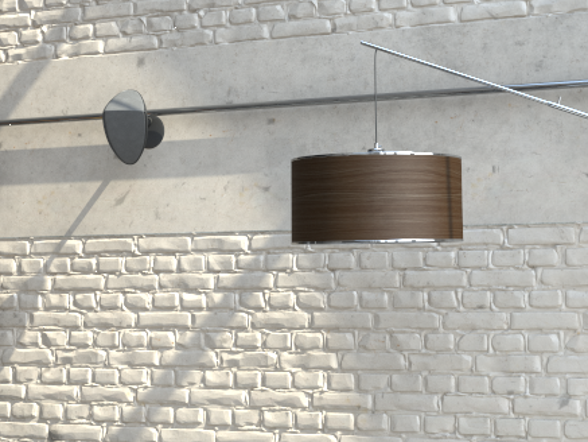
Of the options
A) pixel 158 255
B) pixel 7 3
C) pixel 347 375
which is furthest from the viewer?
pixel 7 3

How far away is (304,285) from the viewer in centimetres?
480

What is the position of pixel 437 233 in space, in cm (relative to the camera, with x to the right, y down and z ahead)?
(44, 4, 366)

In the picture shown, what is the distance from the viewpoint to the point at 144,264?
16.9ft

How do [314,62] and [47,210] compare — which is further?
[47,210]

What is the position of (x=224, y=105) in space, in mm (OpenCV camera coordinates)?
(-286, -473, 4922)

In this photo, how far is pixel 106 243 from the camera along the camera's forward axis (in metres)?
5.23

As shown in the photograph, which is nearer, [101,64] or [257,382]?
[257,382]

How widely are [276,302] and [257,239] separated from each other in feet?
0.87

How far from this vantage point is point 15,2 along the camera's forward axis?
5.49 m

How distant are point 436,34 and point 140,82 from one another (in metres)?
1.36

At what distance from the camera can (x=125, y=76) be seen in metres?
5.21

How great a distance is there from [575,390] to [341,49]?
160 cm

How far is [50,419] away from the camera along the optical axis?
17.5 feet

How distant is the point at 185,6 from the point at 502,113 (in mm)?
1499

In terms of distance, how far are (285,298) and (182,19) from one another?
1269 millimetres

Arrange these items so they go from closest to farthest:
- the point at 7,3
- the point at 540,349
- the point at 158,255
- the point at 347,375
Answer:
the point at 540,349
the point at 347,375
the point at 158,255
the point at 7,3

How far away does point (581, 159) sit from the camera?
14.1 ft

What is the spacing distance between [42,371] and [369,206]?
227cm

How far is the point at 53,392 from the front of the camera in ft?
17.5

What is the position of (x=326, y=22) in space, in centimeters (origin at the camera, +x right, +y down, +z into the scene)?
(13, -80, 478)

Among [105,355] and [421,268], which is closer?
[421,268]

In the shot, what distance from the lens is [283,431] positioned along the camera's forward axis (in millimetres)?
4833
